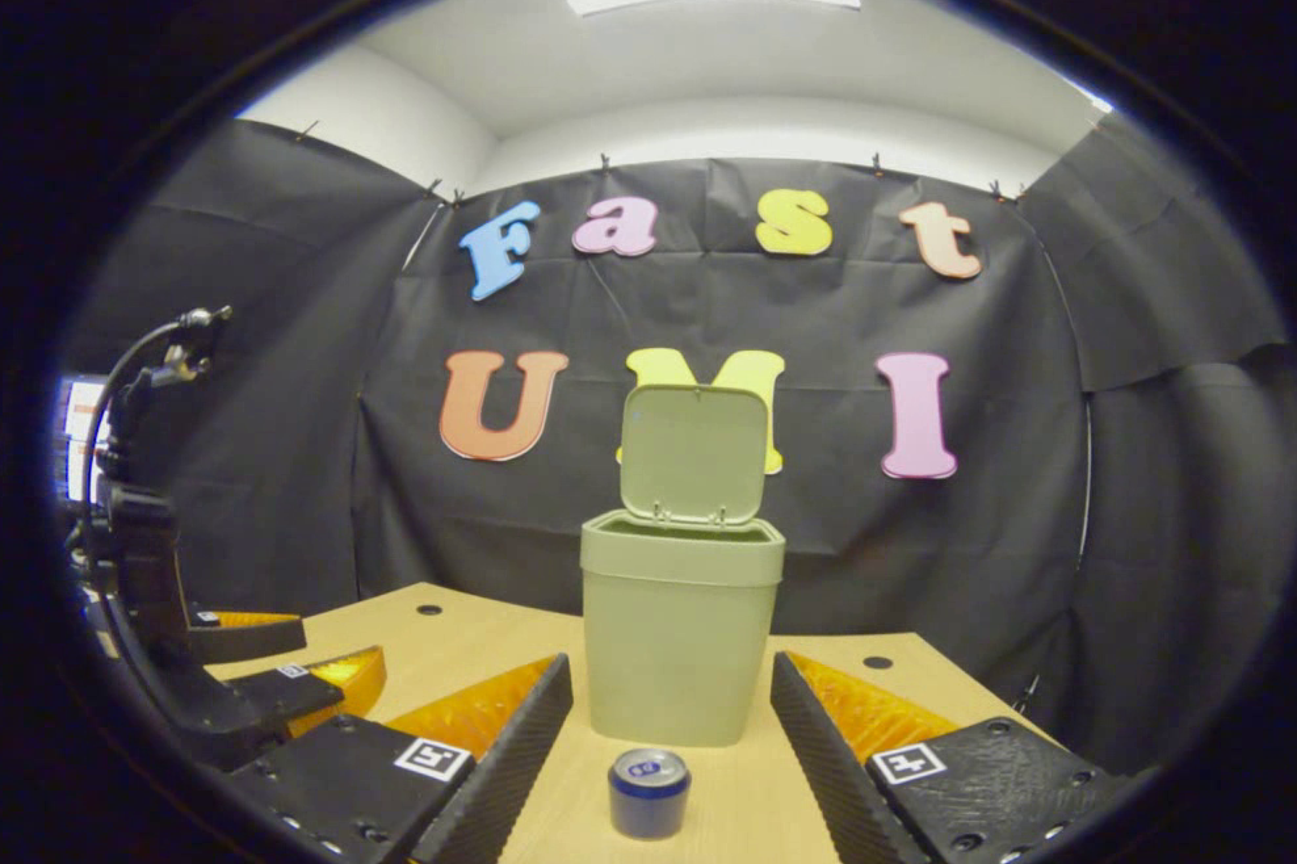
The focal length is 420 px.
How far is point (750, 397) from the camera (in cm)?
54.2
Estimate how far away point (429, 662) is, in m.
0.500
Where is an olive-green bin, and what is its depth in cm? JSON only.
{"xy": [683, 554], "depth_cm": 37.3}
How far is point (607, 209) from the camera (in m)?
0.931
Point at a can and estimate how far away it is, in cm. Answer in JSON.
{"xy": [649, 771], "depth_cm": 24.4}
